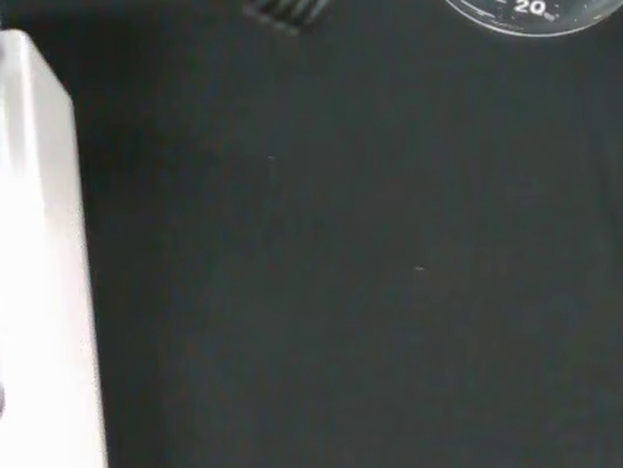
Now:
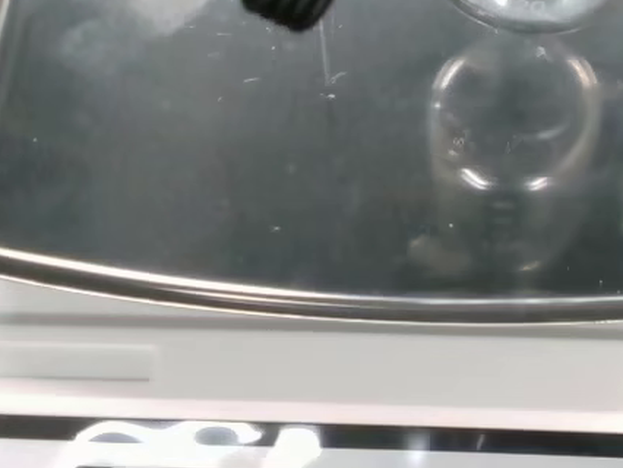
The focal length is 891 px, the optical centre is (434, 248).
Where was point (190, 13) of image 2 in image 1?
out of view
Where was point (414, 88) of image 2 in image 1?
out of view
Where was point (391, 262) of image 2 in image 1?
out of view
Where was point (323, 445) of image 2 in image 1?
out of view
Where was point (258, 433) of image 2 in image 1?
out of view
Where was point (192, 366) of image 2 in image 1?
out of view
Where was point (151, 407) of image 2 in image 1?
out of view
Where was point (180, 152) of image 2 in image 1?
out of view
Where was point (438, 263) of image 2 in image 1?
out of view
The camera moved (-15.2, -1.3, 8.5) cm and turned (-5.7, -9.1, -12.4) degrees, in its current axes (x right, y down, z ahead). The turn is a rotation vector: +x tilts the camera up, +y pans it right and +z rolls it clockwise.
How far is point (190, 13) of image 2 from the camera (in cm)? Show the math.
Match in image 1: out of view, so can't triangulate
Depth by eye ≈ 22.7 cm
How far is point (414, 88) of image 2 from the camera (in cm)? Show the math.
Match in image 1: out of view, so can't triangulate
Depth by eye ≈ 21.9 cm
